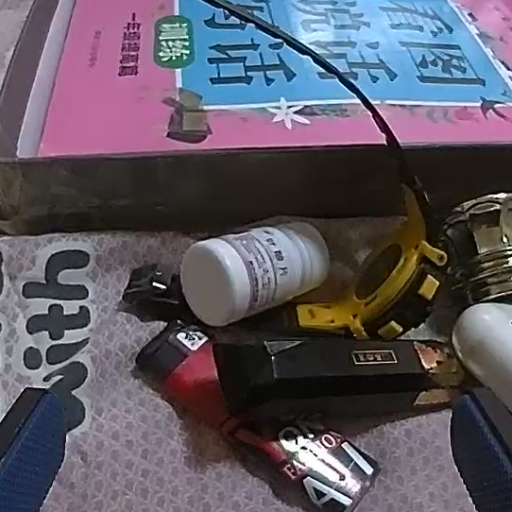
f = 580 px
The horizontal direction the small white bottle must move in the image to reach the shallow brown box at 340,188 is right.
The horizontal direction the brass knob must move in the image to reach the black case at 331,372 is left.
Considering only the image's vertical axis, the way the small white bottle lies from the red tube is up.
